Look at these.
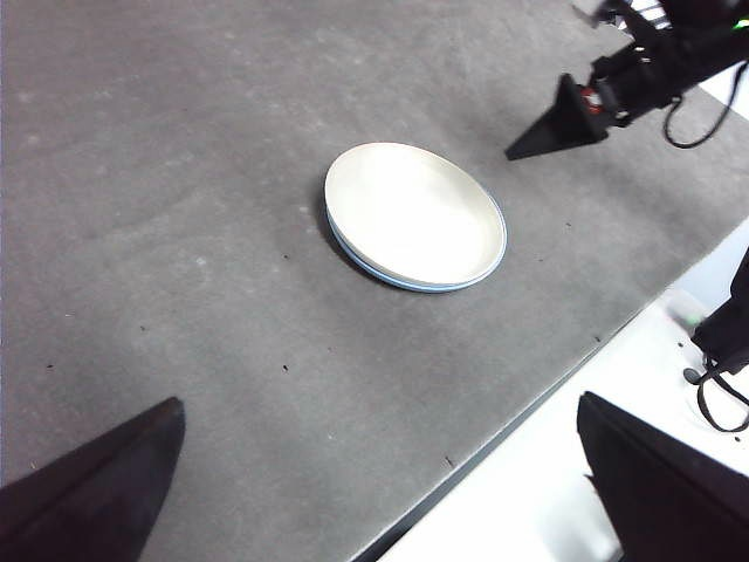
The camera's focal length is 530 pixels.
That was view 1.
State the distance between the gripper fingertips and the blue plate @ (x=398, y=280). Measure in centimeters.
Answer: about 40.5 cm
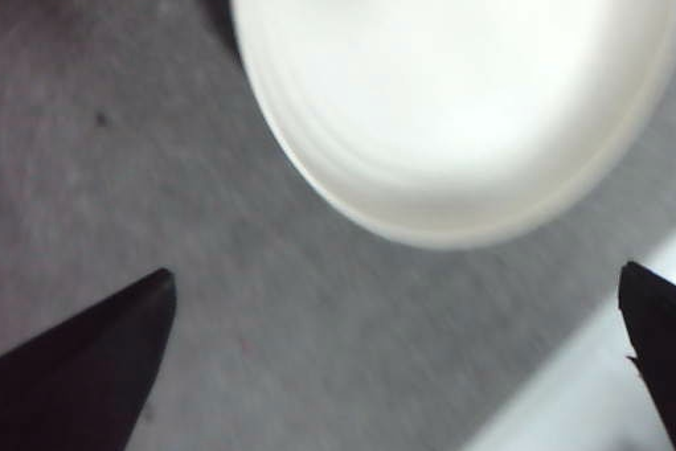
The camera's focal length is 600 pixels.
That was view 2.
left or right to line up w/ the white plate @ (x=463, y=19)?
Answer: right
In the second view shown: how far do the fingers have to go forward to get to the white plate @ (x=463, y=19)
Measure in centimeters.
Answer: about 13.1 cm
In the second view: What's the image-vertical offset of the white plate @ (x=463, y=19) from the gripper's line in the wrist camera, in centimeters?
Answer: up 3.2 cm
